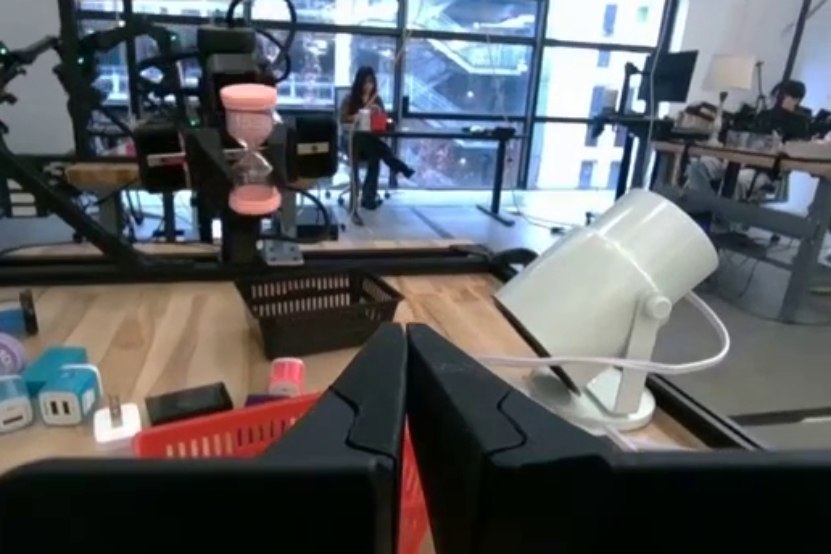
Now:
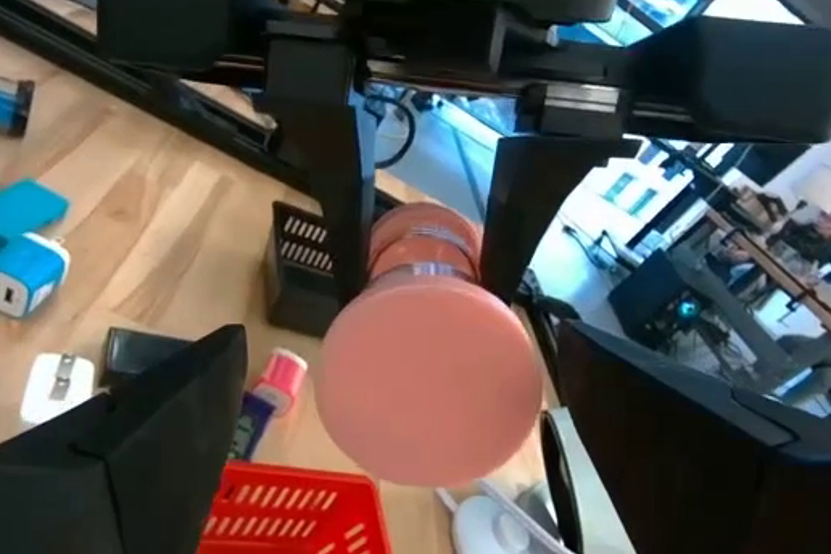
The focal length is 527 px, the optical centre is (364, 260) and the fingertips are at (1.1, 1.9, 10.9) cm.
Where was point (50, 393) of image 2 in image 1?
[111, 426]
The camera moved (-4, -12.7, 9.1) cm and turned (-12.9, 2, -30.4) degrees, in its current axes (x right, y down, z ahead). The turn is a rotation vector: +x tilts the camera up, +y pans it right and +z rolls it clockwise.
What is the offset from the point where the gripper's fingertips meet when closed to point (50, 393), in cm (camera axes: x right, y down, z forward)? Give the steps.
In image 1: (111, 426)
Lens distortion: small
Without the rotation = (111, 426) rotated by (12.9, -2, 30.4) degrees = (74, 156)
Disparity in y = 156 - 393 = -237 px
Pixels from centre = 156 - 260 = -104 px
Depth = (focal length * move down - pixels from centre * move ahead) / disparity = (527 * (-12.7) - (-104) * 9.1) / (-237) = (-6692.9 - (-946.4)) / (-237) = -5746.5 / (-237) = 24.2 cm
Right of the camera: about -14.6 cm
Down from the camera: about 6.2 cm
From the fingertips = (right, down, depth) - fingertips = (-14.6, 6.2, 24.2) - (1.1, 1.9, 10.9) = (-15.7, 4.3, 13.3) cm
Would the fingertips close on that exact spot? no
